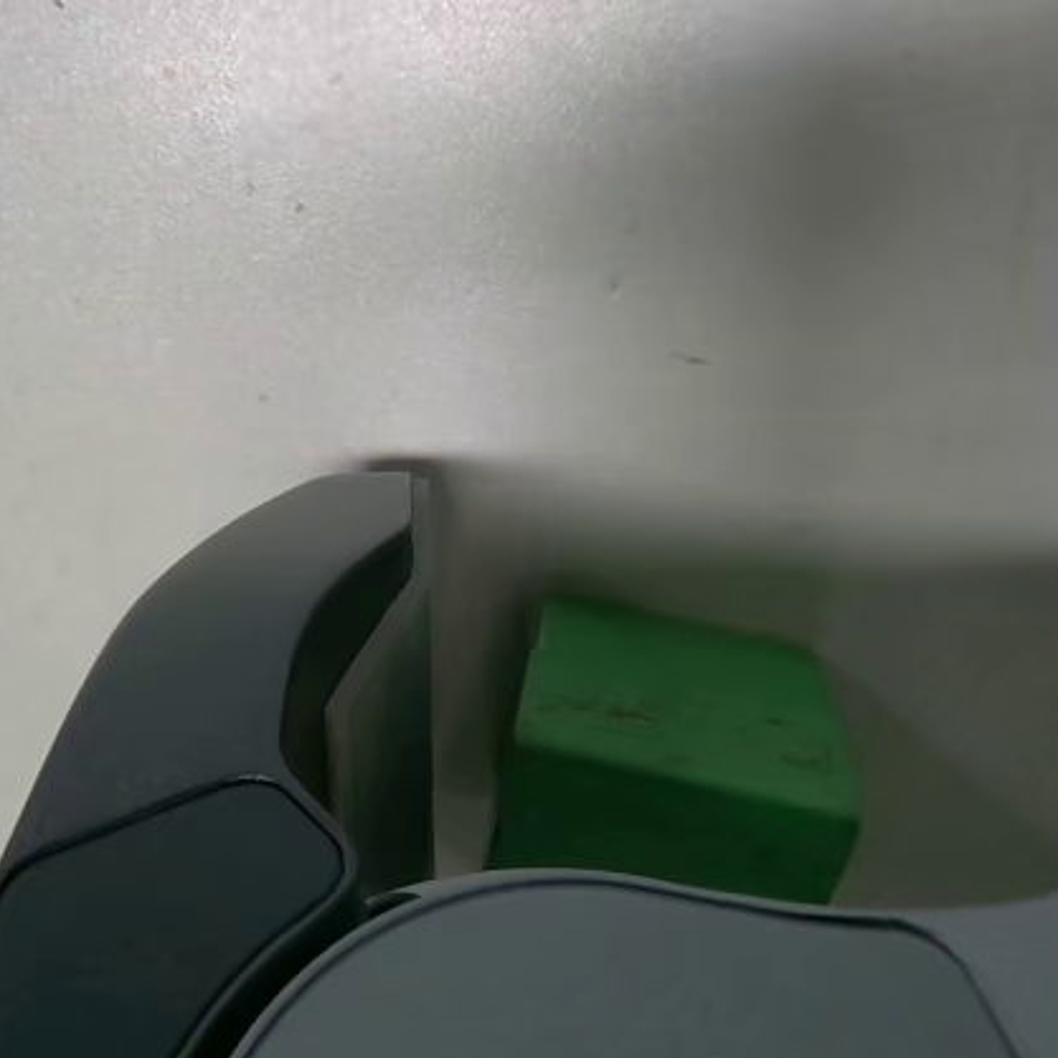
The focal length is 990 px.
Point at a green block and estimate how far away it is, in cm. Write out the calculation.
Position in the image: (681, 747)
Edges: (516, 731), (853, 773)
Size in pixels = √((853 - 516)² + (773 - 731)²) = 340 px
Real size ≈ 4.0 cm
Distance from the camera = focal length × real size / size in pixels = 990 × 4.0 / 340 = 11.6 cm
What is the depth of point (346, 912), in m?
0.068
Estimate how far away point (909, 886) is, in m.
0.154
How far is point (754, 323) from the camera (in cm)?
12.0
